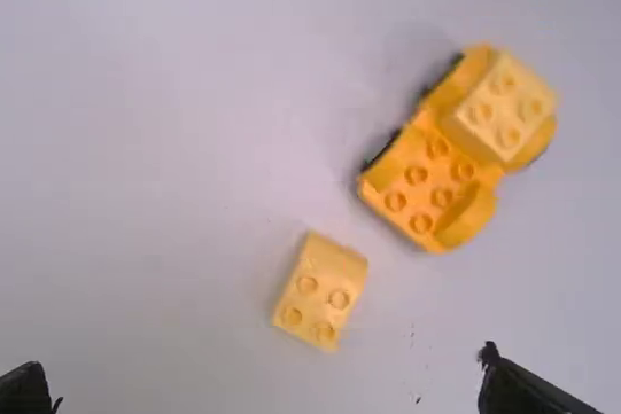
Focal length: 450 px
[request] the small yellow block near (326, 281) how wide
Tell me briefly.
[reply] About 3.1 cm across.
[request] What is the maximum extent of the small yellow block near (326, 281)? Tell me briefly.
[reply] Roughly 4.8 cm.
